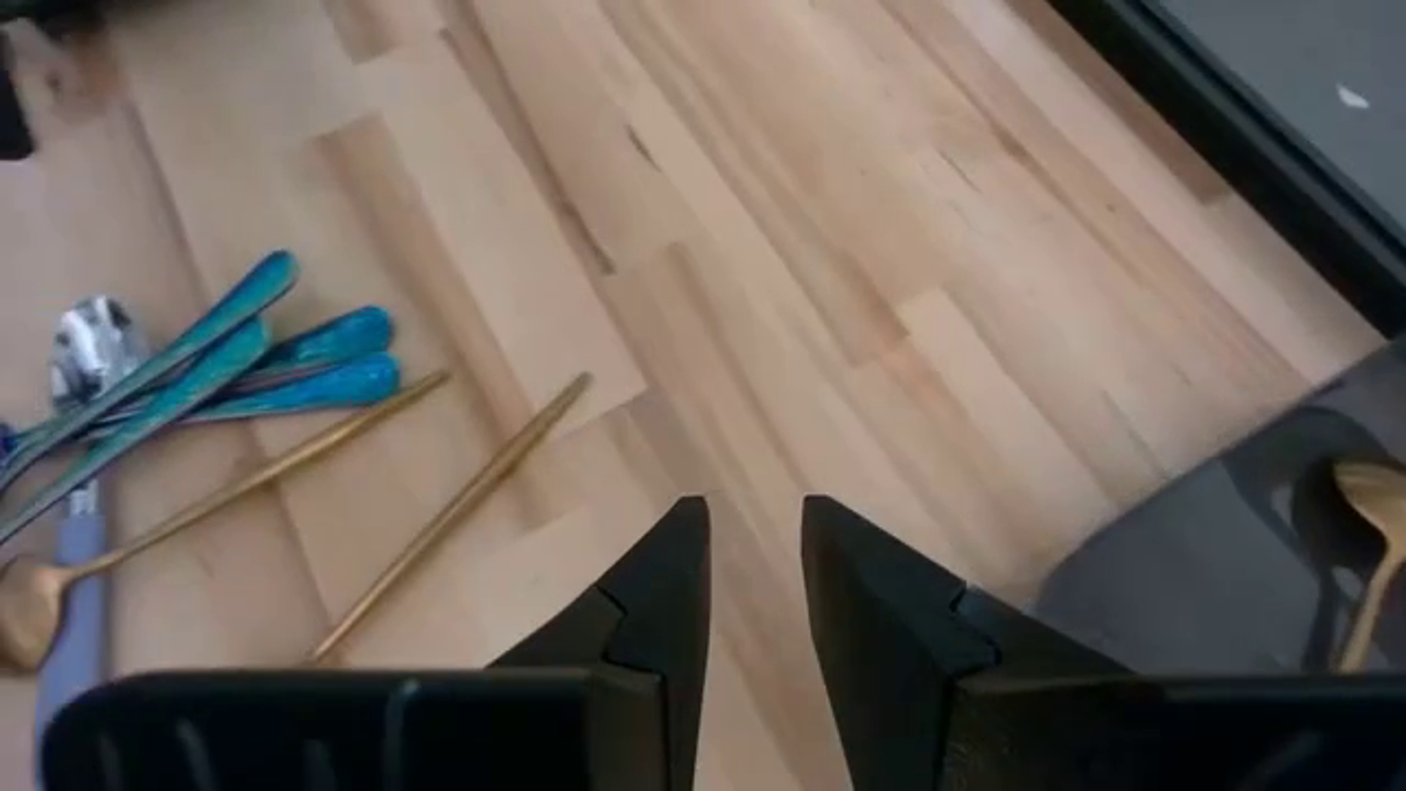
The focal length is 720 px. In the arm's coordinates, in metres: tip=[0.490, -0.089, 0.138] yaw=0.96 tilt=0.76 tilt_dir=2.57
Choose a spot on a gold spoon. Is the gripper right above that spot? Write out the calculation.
Gold spoon: at (523, 440)
Going straight down, the gripper lands at: (748, 616)
Gap right in the picture ≈ -0.079 m
Gap up in the picture ≈ 0.061 m
Picture right, in the arm's axes = (cos(yaw), sin(yaw)) = (cos(0.96), sin(0.96)) = (0.574, 0.819)
Picture up, in the arm's axes = (-sin(yaw), cos(yaw)) = (-0.819, 0.574)
Move = gap right · picture right + gap up · picture up = -0.079 · (0.574, 0.819) + 0.061 · (-0.819, 0.574) = (-0.095, -0.030) m
Goal = tip + move = (0.490, -0.089) + (-0.095, -0.030) = (0.395, -0.119) m
Length of the move = √((-0.095)² + (-0.030)²) = 0.100 m
Lined up (within 0.02 m)? 0.100 ≥ 0.02, so no
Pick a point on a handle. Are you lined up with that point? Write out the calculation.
Handle: at (242, 348)
Going straight down, the gripper lands at: (748, 616)
Gap right in the picture ≈ -0.184 m
Gap up in the picture ≈ 0.093 m
Picture right, in the arm's axes = (cos(yaw), sin(yaw)) = (cos(0.96), sin(0.96)) = (0.574, 0.819)
Picture up, in the arm's axes = (-sin(yaw), cos(yaw)) = (-0.819, 0.574)
Move = gap right · picture right + gap up · picture up = -0.184 · (0.574, 0.819) + 0.093 · (-0.819, 0.574) = (-0.182, -0.097) m
Goal = tip + move = (0.490, -0.089) + (-0.182, -0.097) = (0.308, -0.186) m
Length of the move = √((-0.182)² + (-0.097)²) = 0.206 m
Lined up (within 0.02 m)? 0.206 ≥ 0.02, so no
